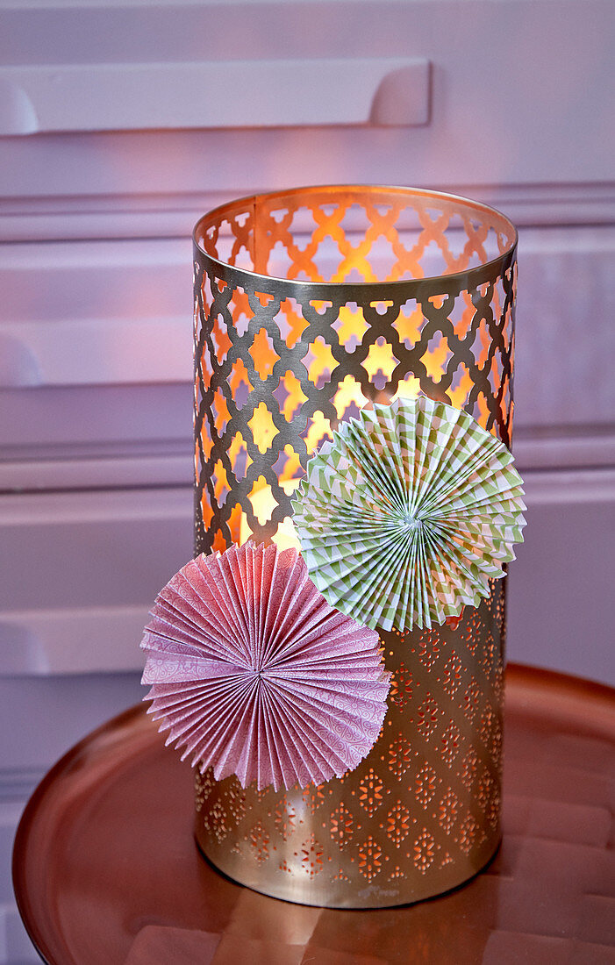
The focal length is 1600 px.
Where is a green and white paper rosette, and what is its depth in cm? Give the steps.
Pixel: (409, 513)
Edges: (329, 602), (483, 431)
Size in the image = sqrt((483 - 329)^2 + (602 - 431)^2) = 230 px
Real size: about 8.4 cm
Depth = focal length * real size / size in the image = 1600 * 8.4 / 230 = 58.4 cm
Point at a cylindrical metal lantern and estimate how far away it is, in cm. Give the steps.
Pixel: (257, 437)
Edges: (339, 186), (377, 905)
Size in the image = sqrt((377 - 339)^2 + (905 - 186)^2) = 720 px
Real size: about 28.5 cm
Depth = focal length * real size / size in the image = 1600 * 28.5 / 720 = 63.3 cm
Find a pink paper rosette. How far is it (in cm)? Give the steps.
Pixel: (262, 671)
Edges: (168, 584), (359, 760)
Size in the image = sqrt((359 - 168)^2 + (760 - 584)^2) = 260 px
Real size: about 9.9 cm
Depth = focal length * real size / size in the image = 1600 * 9.9 / 260 = 60.9 cm
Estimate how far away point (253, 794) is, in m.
0.630
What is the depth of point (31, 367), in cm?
80.0
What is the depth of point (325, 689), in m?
0.599
